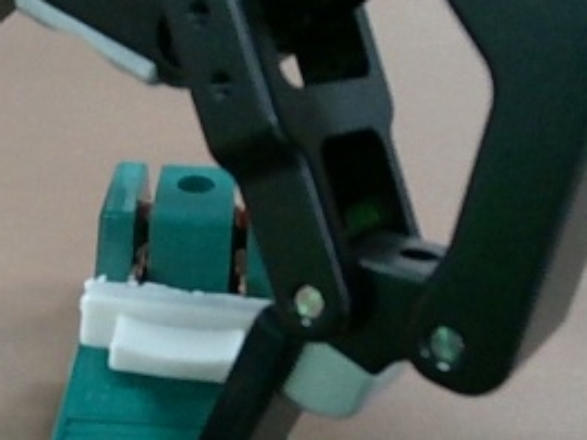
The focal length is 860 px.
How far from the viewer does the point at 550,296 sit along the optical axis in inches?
4.22

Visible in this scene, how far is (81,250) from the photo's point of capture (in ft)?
0.87

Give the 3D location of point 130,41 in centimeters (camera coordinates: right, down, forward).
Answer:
(-2.4, -2.6, 12.8)

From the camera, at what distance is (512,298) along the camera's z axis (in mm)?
106

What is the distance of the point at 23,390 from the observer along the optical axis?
0.669ft

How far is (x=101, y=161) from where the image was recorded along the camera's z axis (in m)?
0.32

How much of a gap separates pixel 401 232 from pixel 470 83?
29.8 cm

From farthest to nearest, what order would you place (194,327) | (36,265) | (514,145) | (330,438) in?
1. (36,265)
2. (330,438)
3. (194,327)
4. (514,145)

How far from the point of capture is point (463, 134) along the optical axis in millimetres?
362

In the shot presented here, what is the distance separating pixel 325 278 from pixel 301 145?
0.71 inches

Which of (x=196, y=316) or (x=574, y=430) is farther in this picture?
(x=574, y=430)

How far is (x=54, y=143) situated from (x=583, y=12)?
0.868ft

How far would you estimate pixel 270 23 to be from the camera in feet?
0.38

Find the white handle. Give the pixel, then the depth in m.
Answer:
(165,327), 0.155 m

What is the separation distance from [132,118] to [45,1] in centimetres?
22.1

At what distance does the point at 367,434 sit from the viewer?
0.20m

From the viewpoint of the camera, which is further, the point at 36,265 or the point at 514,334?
the point at 36,265

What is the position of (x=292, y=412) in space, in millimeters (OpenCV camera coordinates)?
(0, 31, 138)
